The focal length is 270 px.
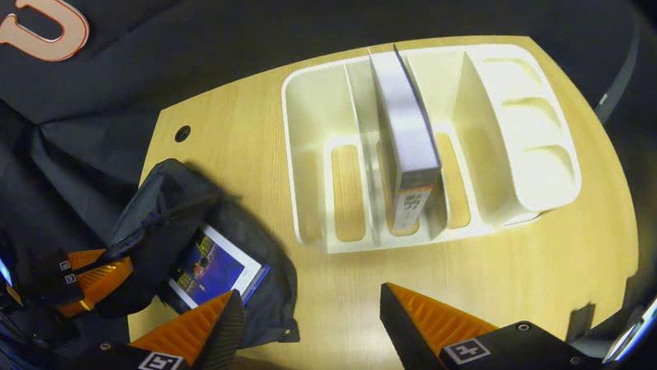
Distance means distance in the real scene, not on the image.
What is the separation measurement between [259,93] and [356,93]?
32.3 cm

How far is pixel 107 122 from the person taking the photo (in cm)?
63.0

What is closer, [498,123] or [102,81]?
[498,123]

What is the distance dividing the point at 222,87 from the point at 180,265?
507 mm

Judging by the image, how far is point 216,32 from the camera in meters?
0.41

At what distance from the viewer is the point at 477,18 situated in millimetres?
397

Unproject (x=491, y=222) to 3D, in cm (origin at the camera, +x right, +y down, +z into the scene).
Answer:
(23.1, 5.8, 31.9)

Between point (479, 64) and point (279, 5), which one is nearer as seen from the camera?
point (479, 64)

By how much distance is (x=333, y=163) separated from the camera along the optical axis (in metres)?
0.45

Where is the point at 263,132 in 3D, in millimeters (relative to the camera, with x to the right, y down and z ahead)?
(-131, -123, 518)

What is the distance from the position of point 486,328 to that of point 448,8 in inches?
23.00

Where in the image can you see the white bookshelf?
[512,127]

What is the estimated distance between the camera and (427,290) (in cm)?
33.2

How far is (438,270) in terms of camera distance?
1.114ft

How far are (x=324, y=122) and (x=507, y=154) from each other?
271mm

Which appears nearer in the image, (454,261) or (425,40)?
(454,261)

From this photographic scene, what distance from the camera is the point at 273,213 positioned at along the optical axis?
0.44m

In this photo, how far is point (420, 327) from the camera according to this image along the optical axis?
0.306 feet
